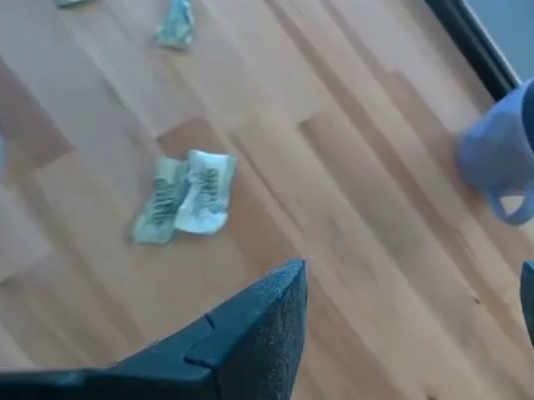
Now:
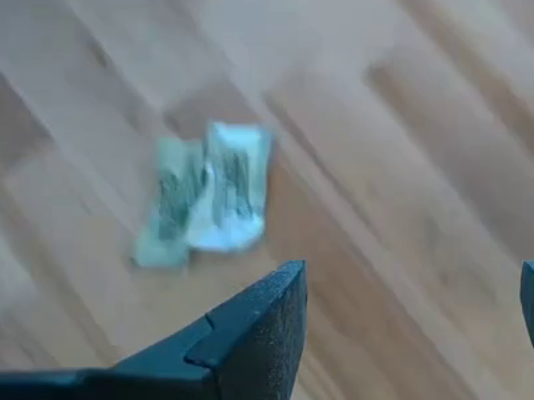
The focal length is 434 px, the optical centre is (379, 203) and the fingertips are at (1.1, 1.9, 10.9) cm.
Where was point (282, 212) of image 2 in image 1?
[238, 211]
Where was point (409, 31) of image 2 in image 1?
[326, 100]
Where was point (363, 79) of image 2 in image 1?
[295, 129]
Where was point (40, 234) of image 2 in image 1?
[60, 215]
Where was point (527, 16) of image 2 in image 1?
[402, 101]
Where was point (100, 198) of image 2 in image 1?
[108, 193]
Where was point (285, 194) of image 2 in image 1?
[241, 199]
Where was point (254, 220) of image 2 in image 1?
[220, 214]
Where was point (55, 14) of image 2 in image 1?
[77, 61]
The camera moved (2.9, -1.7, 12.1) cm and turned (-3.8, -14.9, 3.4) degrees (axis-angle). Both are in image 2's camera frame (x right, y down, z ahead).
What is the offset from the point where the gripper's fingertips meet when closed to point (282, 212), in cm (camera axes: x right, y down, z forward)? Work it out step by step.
Same point in image 1: (238, 211)
Lens distortion: small
Corrected for the turn = (238, 211) rotated by (3.8, 14.9, -3.4) degrees = (355, 187)
Disparity in x = 355 - 282 = 73 px
Pixels from centre = 355 - 379 = -24 px
Depth = (focal length * move right - pixels from centre * move ahead) / disparity = (434 * 2.9 - (-24) * 12.1) / 73 = (1258.6 - (-290.4)) / 73 = 1549 / 73 = 21.2 cm
Right of the camera = (x - centre x) * depth / focal length = (282 - 379) * 21.2 / 434 = -4.7 cm
Down from the camera = (y - centre y) * depth / focal length = (212 - 203) * 21.2 / 434 = 0.4 cm
From the fingertips = (right, down, depth) - fingertips = (-4.7, 0.4, 21.2) - (1.1, 1.9, 10.9) = (-5.8, -1.5, 10.3) cm
Between the fingers? no
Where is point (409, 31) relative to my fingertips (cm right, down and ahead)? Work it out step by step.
Same point in image 1: (326, 100)
Lens distortion: small
Corrected for the turn = (326, 100) rotated by (3.8, 14.9, -3.4) degrees = (433, 69)
Disparity in y = 69 - 31 = 38 px
Pixels from centre = 69 - 203 = -134 px
Depth = (focal length * move down - pixels from centre * move ahead) / disparity = (434 * (-1.7) - (-134) * 12.1) / 38 = (-737.8 - (-1621.4)) / 38 = 883.6 / 38 = 23.3 cm
Right of the camera = (x - centre x) * depth / focal length = (409 - 379) * 23.3 / 434 = 1.6 cm
Down from the camera = (y - centre y) * depth / focal length = (31 - 203) * 23.3 / 434 = -9.2 cm
From the fingertips = (right, down, depth) - fingertips = (1.6, -9.2, 23.3) - (1.1, 1.9, 10.9) = (0.5, -11.1, 12.4) cm
Between the fingers? no
